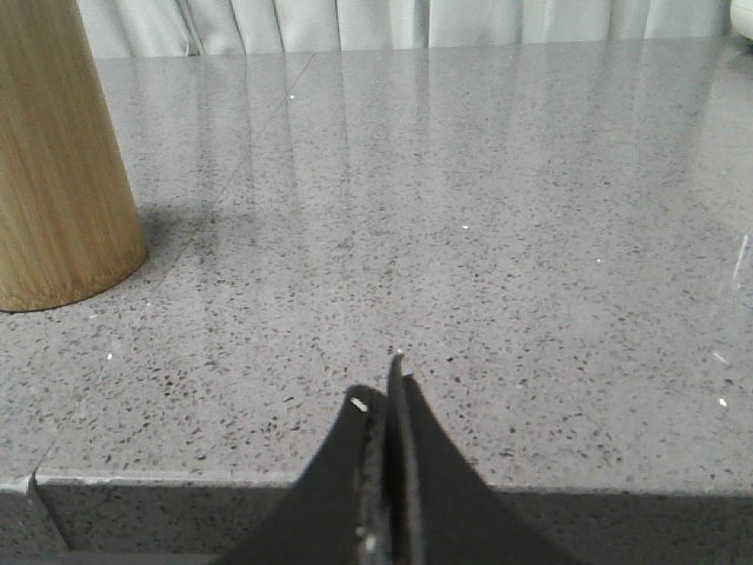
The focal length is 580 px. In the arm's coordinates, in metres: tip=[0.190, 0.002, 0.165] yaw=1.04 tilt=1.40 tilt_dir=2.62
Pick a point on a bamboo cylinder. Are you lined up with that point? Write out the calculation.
Bamboo cylinder: at (72, 236)
Going straight down, the gripper lands: below the image
Error right in the image: about -0.136 m
Error up in the image: about 0.141 m
Image right, in the arm's axes = (cos(yaw), sin(yaw)) = (cos(1.04), sin(1.04)) = (0.506, 0.862)
Image up, in the arm's axes = (-sin(yaw), cos(yaw)) = (-0.862, 0.506)
Move = error right * image right + error up * image up = -0.136 * (0.506, 0.862) + 0.141 * (-0.862, 0.506) = (-0.190, -0.046) m
Goal = tip + move = (0.190, 0.002) + (-0.190, -0.046) = (0.000, -0.044) m
Distance to move = sqrt((-0.190)^2 + (-0.046)^2) = 0.195 m
Lined up (within 0.02 m)? 0.195 >= 0.02, so no
